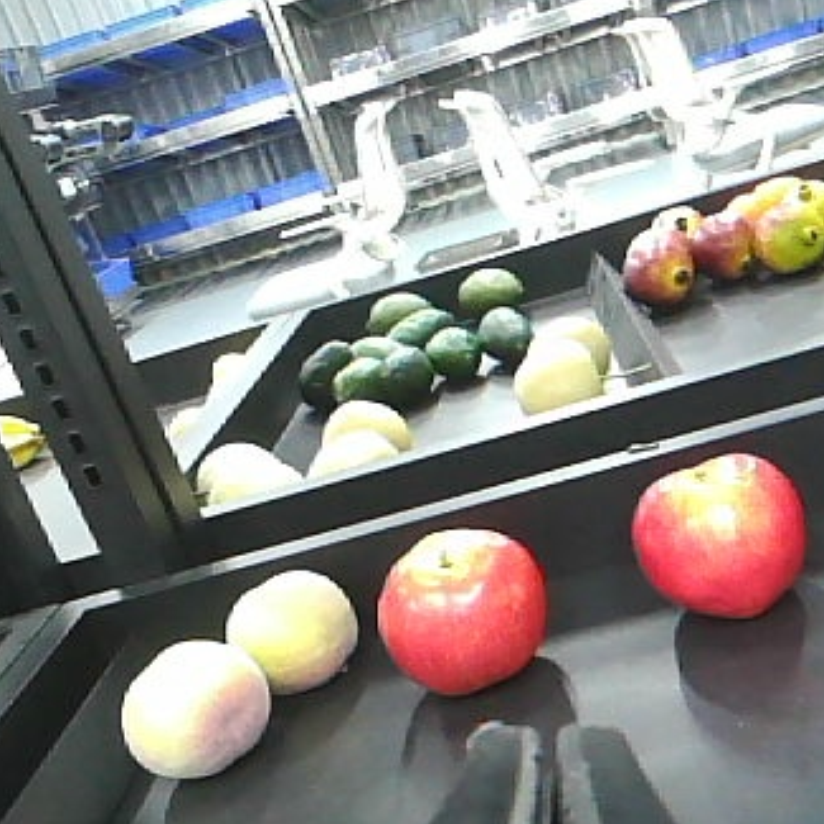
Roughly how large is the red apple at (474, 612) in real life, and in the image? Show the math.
Actual size ≈ 9.6 cm
Endpoints: (379, 612), (546, 612)
Size in pixels = 546 - 379 = 167 px
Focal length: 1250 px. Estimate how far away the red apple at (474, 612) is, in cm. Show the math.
Depth = focal length × actual size / size in pixels = 1250 × 9.6 / 167 = 71.9 cm
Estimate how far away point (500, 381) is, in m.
1.301
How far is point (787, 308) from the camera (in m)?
1.245
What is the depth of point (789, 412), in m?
0.801
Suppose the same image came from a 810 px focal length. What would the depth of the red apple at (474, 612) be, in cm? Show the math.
Depth = focal length × actual size / size in pixels = 810 × 9.6 / 167 = 46.6 cm
